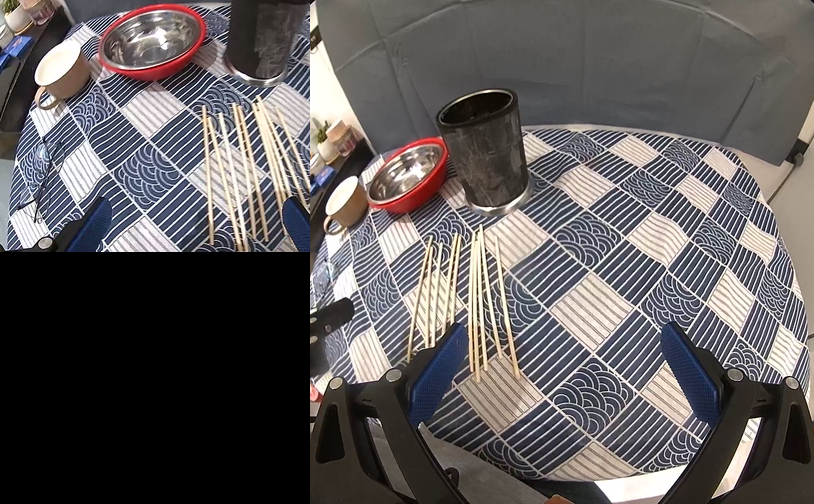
Question: Tell me the distance from the camera to the tall black cylindrical holder located at (267, 27). Reply in plain English.
Answer: Around 20.7 centimetres.

Question: Tell me the distance from the camera to the beige mug located at (63, 74). Reply in plain English.
Answer: Around 31.4 centimetres.

Question: Tell me the distance from the camera to the spot at (148, 85). Reply in plain English.
Answer: Around 34.6 centimetres.

Question: Tell me the distance from the camera to the spot at (276, 19). Reply in plain English.
Answer: Around 19.2 centimetres.

